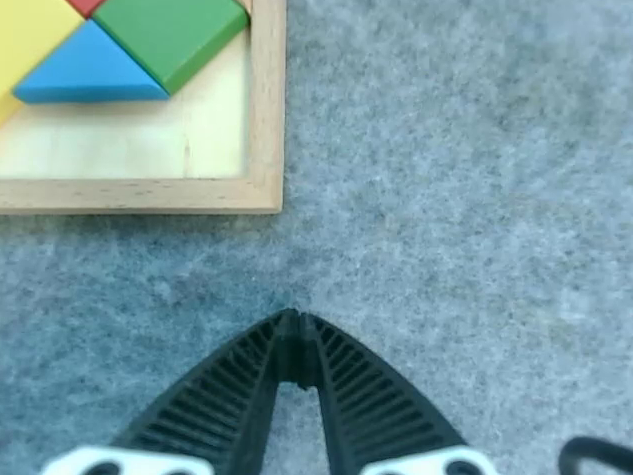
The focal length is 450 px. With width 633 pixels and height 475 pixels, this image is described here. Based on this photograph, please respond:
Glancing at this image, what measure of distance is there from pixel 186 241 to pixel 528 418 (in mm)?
113

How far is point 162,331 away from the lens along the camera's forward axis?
5.43 inches

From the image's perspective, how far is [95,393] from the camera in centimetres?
13.6

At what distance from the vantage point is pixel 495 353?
13.1 centimetres

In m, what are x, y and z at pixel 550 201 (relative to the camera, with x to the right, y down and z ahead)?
(0.071, -0.011, 0.136)

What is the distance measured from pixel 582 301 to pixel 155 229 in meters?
0.131

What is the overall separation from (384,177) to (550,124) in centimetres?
5.4

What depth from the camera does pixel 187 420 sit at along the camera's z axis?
0.274 feet

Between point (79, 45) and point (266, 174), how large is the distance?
0.071 metres

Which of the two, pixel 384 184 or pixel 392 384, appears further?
pixel 384 184

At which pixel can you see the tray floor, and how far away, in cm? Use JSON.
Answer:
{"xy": [126, 137], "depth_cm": 14.6}

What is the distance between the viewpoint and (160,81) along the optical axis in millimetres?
139

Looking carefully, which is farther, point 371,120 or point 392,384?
point 371,120

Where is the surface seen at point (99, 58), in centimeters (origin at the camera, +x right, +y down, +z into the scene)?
(-6.6, -5.5, 14.0)

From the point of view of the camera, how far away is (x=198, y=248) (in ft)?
0.462

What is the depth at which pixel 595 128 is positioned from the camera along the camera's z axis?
0.452ft

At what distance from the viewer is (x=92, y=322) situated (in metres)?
0.139
